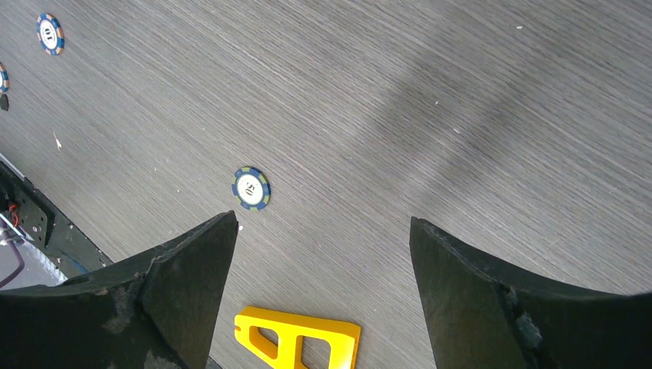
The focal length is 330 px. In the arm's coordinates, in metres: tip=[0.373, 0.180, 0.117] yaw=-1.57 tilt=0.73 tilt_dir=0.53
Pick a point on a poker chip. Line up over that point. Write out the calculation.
Poker chip: pixel (252, 190)
Where the gripper would land: (382, 175)
Error right in the picture ≈ -0.114 m
Error up in the picture ≈ -0.025 m
Picture right, in the arm's axes = (cos(yaw), sin(yaw)) = (cos(-1.57), sin(-1.57)) = (0.001, -1.000)
Picture up, in the arm's axes = (-sin(yaw), cos(yaw)) = (1.000, 0.001)
Move = error right × picture right + error up × picture up = -0.114 × (0.001, -1.000) + (-0.025) × (1.000, 0.001) = (-0.025, 0.114) m
Goal = tip + move = (0.373, 0.180) + (-0.025, 0.114) = (0.348, 0.294) m
Distance to move = √((-0.025)² + 0.114²) = 0.117 m
Lined up already (within 0.02 m)? 0.117 ≥ 0.02, so no
